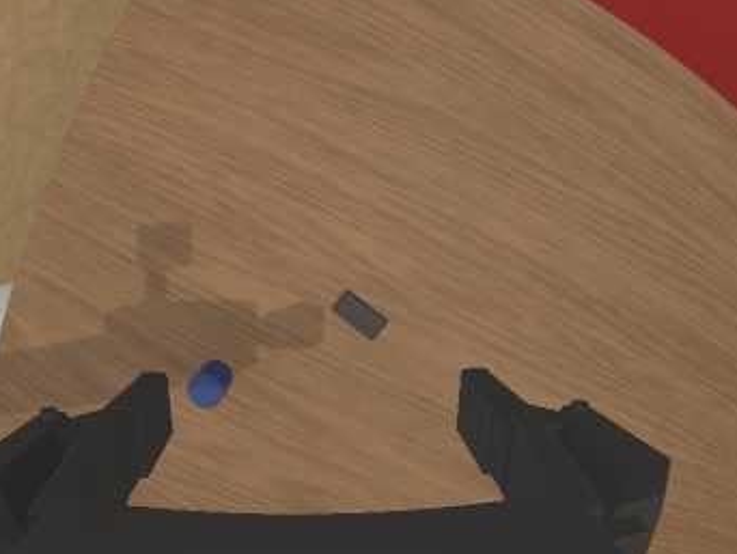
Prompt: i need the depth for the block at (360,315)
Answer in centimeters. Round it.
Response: 38 centimetres.

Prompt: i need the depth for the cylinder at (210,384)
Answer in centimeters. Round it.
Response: 35 centimetres.

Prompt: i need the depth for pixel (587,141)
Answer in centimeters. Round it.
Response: 38 centimetres.

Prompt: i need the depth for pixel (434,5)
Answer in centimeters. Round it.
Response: 36 centimetres.

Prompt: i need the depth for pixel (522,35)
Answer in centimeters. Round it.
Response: 36 centimetres.

